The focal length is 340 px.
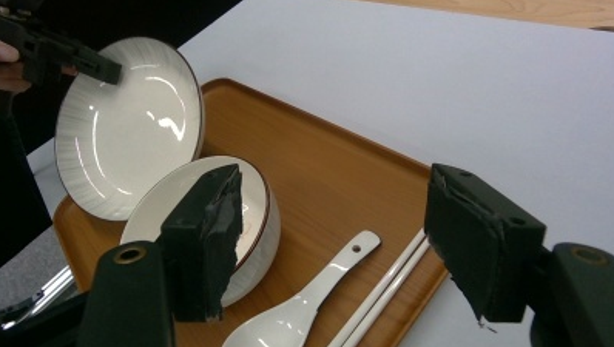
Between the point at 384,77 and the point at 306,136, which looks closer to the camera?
the point at 306,136

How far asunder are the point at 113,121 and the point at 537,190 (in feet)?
1.29

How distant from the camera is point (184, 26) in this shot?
1.00 m

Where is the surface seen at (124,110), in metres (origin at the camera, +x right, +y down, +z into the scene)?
(-0.192, -0.067, 0.350)

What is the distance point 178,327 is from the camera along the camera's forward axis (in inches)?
10.02

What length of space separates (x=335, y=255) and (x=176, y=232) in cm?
19.6

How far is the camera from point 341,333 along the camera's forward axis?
214mm

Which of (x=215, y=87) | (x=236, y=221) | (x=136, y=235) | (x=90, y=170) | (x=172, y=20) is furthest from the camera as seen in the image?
(x=172, y=20)

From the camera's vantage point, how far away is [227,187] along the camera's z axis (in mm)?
88

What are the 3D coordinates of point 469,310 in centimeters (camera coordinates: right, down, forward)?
(9.9, 8.4, 20.4)

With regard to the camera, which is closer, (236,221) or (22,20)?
(236,221)

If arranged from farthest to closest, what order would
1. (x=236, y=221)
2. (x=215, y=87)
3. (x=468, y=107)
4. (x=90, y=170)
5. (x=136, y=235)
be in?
(x=215, y=87), (x=90, y=170), (x=468, y=107), (x=136, y=235), (x=236, y=221)

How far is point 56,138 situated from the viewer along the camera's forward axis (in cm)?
35.4

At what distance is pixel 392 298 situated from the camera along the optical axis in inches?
8.67

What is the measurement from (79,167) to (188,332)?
0.715ft

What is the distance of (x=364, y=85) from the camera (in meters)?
0.37

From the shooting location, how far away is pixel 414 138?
0.992 ft

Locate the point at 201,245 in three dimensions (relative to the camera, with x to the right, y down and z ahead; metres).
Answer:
(-0.022, 0.015, 0.069)

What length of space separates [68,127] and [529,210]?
1.424 ft

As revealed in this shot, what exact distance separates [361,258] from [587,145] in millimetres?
189

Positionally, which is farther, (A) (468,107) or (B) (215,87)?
(B) (215,87)

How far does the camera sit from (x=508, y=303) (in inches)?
2.80

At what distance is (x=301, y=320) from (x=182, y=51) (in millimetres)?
508
